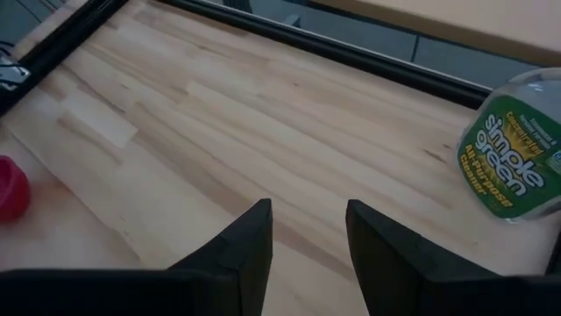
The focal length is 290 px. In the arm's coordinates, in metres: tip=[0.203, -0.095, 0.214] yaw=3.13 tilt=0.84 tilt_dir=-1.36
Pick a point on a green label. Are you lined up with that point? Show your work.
Green label: pixel (514, 158)
Going straight down, the gripper lands at: (342, 267)
Gap right in the image ~ 0.153 m
Gap up in the image ~ 0.076 m
Image right, in the arm's axes = (cos(yaw), sin(yaw)) = (cos(3.13), sin(3.13)) = (-1.000, 0.012)
Image up, in the arm's axes = (-sin(yaw), cos(yaw)) = (-0.012, -1.000)
Move = gap right * image right + gap up * image up = 0.153 * (-1.000, 0.012) + 0.076 * (-0.012, -1.000) = (-0.154, -0.074) m
Target = tip + move = (0.203, -0.095) + (-0.154, -0.074) = (0.049, -0.169) m
Length of the move = sqrt((-0.154)**2 + (-0.074)**2) = 0.171 m
Lined up (within 0.02 m)? 0.171 >= 0.02, so no
